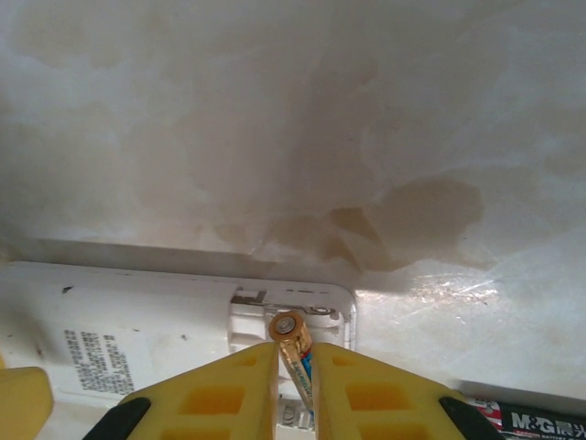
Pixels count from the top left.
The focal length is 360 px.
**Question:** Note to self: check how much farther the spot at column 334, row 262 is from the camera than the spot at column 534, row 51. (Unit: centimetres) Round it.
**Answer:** 3 centimetres

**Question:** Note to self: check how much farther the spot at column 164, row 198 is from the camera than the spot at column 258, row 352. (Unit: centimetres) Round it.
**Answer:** 3 centimetres

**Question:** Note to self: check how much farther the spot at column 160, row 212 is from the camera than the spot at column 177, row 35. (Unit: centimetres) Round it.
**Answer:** 2 centimetres

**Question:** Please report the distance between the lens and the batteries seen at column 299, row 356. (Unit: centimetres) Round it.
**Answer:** 10 centimetres

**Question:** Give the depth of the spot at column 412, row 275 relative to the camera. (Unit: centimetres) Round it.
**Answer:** 10 centimetres

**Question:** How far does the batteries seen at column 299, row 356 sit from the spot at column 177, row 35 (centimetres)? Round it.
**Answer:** 9 centimetres

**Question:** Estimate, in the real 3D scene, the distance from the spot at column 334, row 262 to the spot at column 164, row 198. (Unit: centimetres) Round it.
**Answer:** 6 centimetres

